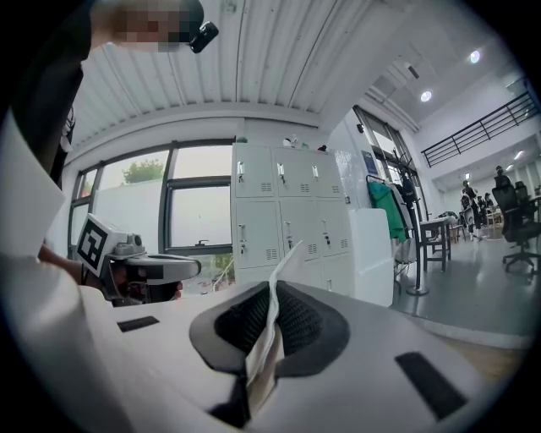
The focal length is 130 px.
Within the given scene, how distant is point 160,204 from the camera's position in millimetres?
1287

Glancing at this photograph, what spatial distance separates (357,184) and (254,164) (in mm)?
1061

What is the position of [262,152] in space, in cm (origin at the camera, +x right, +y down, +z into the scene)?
(-8.0, -50.4, 92.0)

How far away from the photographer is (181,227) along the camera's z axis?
1.38 metres

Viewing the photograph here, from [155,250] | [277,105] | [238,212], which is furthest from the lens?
[277,105]

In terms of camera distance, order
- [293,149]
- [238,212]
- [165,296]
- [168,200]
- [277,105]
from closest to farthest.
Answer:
[165,296] → [238,212] → [293,149] → [168,200] → [277,105]

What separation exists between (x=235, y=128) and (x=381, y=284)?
8.174ft

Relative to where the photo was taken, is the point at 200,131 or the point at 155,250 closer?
the point at 155,250

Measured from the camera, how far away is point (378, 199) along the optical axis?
1359 mm

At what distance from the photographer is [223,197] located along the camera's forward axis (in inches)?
60.59

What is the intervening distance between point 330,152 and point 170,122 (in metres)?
2.12

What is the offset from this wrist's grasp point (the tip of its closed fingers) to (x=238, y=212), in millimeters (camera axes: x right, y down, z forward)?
(-213, -87, 702)

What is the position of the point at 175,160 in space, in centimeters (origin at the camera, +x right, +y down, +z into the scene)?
(-142.3, -84.4, 150.8)

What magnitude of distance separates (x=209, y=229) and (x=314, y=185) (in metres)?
1.25

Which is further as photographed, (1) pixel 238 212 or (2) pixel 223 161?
(2) pixel 223 161

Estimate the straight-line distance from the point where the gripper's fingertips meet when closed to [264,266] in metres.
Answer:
0.72

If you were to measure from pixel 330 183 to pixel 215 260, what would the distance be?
1.48 m

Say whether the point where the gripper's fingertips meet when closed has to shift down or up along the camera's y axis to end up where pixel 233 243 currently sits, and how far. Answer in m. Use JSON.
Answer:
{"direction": "down", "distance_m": 0.104}

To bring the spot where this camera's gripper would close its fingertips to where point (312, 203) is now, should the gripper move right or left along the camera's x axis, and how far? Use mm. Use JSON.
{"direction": "right", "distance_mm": 302}

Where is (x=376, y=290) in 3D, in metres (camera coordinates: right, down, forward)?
(0.920, 0.644, 0.858)

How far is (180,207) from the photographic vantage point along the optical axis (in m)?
1.41

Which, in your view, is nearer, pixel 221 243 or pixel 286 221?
pixel 286 221

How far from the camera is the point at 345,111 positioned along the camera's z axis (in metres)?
1.29

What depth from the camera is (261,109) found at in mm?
1428

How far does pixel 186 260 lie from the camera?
168mm

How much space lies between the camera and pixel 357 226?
92.8cm

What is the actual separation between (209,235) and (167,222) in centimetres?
56.2
